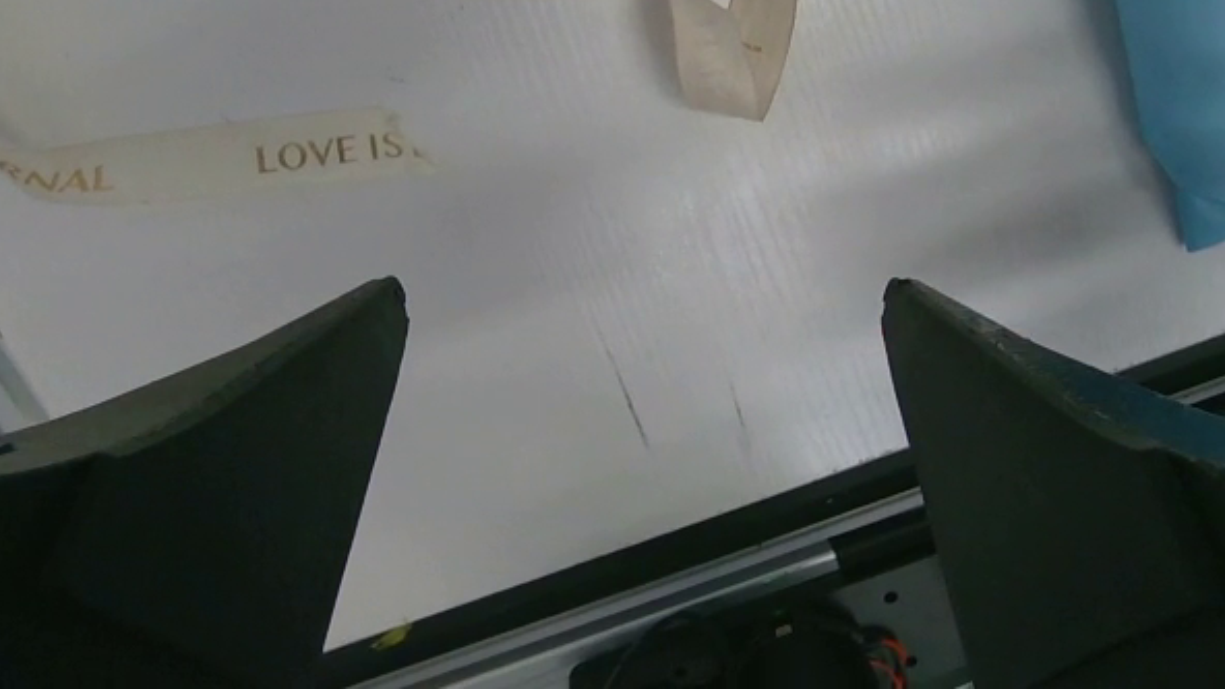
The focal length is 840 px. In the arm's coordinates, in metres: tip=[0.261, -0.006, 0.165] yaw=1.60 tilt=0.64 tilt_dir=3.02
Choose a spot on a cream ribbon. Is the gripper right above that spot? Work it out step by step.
Cream ribbon: pixel (731, 46)
Where the gripper would land: (593, 163)
Offset right in the picture ≈ 0.050 m
Offset up in the picture ≈ 0.041 m
Picture right, in the arm's axes = (cos(yaw), sin(yaw)) = (cos(1.60), sin(1.60)) = (-0.029, 1.000)
Picture up, in the arm's axes = (-sin(yaw), cos(yaw)) = (-1.000, -0.029)
Move = offset right × picture right + offset up × picture up = 0.050 × (-0.029, 1.000) + 0.041 × (-1.000, -0.029) = (-0.042, 0.049) m
Target = tip + move = (0.261, -0.006) + (-0.042, 0.049) = (0.219, 0.043) m
Distance to move = √((-0.042)² + 0.049²) = 0.065 m
Lined up (within 0.02 m)? 0.065 ≥ 0.02, so no
